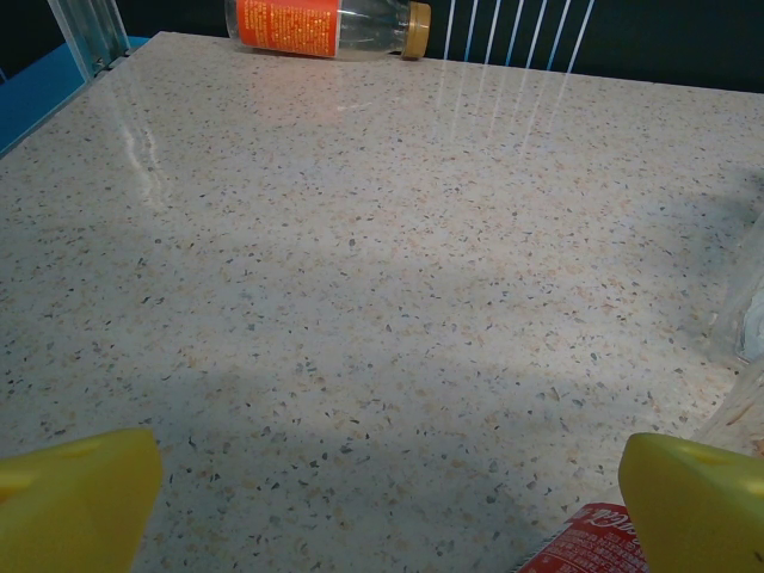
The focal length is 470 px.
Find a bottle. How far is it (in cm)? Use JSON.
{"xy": [330, 29], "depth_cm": 35.9}
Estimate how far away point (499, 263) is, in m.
0.236
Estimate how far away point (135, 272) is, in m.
0.220
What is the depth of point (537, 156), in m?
0.305
